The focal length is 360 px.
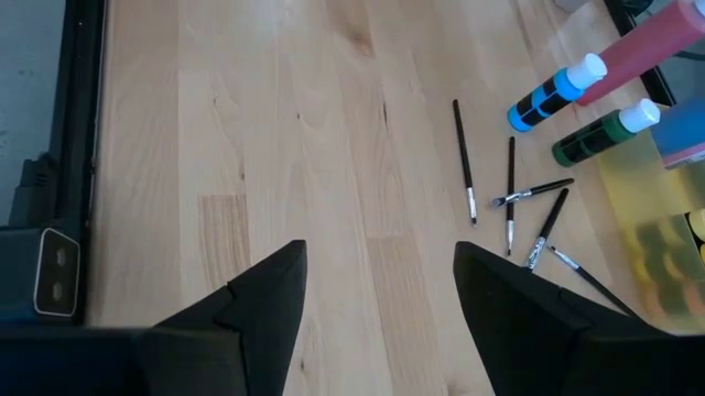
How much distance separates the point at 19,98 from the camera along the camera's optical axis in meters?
0.259

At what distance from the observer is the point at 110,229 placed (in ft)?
0.771

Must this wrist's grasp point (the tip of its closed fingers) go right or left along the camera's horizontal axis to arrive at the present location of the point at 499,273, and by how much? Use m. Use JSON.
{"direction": "right", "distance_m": 0.023}

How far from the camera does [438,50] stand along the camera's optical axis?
41.3cm

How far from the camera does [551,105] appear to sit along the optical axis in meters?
0.371

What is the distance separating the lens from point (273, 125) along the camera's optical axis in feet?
0.994

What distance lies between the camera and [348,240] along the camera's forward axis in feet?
0.955

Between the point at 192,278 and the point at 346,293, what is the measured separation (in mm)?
111

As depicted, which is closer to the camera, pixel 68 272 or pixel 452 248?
pixel 68 272

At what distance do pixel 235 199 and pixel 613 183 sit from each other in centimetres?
43.1

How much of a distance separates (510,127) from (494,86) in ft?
0.181

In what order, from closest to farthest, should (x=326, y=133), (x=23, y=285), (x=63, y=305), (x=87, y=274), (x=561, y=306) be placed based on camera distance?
(x=561, y=306) → (x=23, y=285) → (x=63, y=305) → (x=87, y=274) → (x=326, y=133)

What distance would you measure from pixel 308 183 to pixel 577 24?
0.529 m

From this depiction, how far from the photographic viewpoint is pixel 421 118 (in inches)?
14.40

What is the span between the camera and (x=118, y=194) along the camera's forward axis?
0.799 feet

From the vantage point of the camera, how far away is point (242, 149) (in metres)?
0.286

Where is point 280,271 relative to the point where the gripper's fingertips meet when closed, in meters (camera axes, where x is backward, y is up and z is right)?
(0.027, 0.001, -0.027)

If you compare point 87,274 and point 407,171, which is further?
point 407,171

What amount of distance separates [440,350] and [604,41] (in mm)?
568

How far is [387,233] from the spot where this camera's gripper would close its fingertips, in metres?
0.198

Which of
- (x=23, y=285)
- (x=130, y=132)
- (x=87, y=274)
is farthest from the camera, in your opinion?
(x=130, y=132)

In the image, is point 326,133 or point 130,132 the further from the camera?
point 326,133

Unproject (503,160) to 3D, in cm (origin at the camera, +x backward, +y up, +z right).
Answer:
(-38.8, 3.9, 16.6)

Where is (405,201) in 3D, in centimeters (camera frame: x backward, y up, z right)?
(-32.4, -0.5, 5.0)

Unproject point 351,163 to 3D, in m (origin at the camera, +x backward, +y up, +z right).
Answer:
(-0.317, 0.029, 0.001)

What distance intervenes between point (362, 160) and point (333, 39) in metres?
0.135

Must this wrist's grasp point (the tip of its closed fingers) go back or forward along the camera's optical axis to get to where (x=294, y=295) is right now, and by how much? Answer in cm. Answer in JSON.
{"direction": "back", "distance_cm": 1.9}
